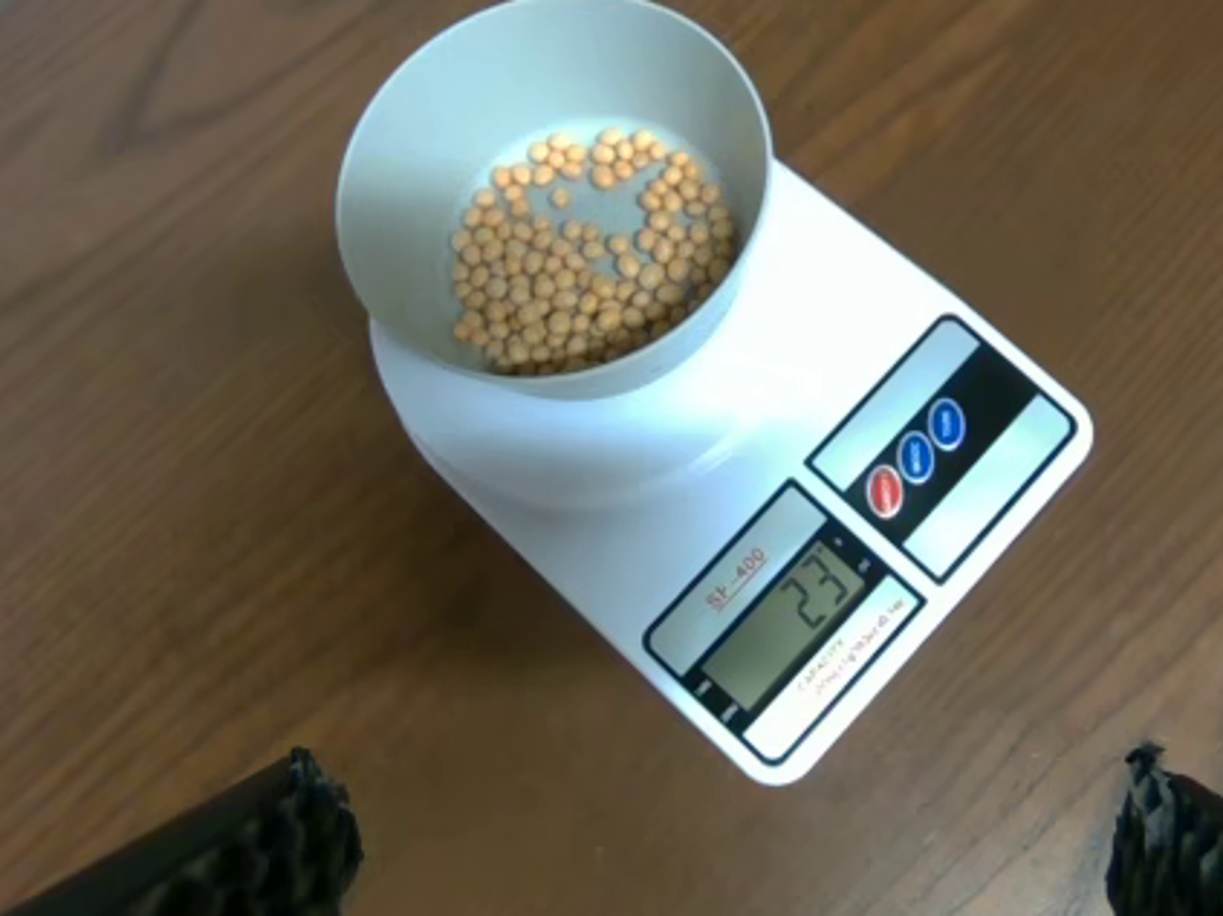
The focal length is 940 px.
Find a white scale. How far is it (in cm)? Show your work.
Location: (767, 507)
Edge pixels: (556, 586), (873, 234)
Size in pixels = sqrt((873 - 556)^2 + (586 - 234)^2) = 474 px
Physical size: about 15.1 cm
Distance from the camera = focal length * physical size / size in pixels = 940 * 15.1 / 474 = 29.9 cm
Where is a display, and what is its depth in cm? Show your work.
Location: (793, 616)
Edge pixels: (724, 690), (840, 562)
Size in pixels = sqrt((840 - 724)^2 + (690 - 562)^2) = 173 px
Physical size: about 5.1 cm
Distance from the camera = focal length * physical size / size in pixels = 940 * 5.1 / 173 = 27.7 cm
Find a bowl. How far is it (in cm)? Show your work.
Location: (568, 62)
Edge pixels: (353, 135), (753, 240)
Size in pixels = sqrt((753 - 353)^2 + (240 - 135)^2) = 414 px
Physical size: about 11.7 cm
Distance from the camera = focal length * physical size / size in pixels = 940 * 11.7 / 414 = 26.6 cm
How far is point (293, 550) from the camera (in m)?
0.32
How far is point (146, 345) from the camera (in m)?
0.35
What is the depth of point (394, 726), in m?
0.30
